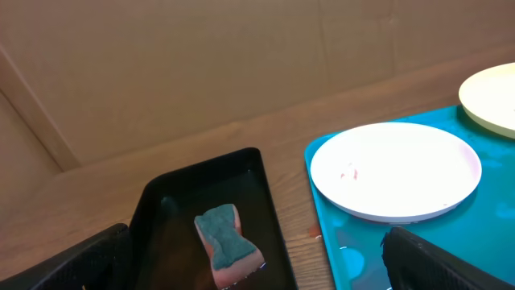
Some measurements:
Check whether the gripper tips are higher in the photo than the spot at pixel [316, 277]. Yes.
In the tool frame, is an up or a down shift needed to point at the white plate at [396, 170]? Down.
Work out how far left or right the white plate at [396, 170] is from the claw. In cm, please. 17.6 centimeters right.
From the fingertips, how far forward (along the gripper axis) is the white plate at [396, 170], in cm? 21.5 centimeters.
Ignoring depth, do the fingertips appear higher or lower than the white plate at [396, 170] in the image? Lower.
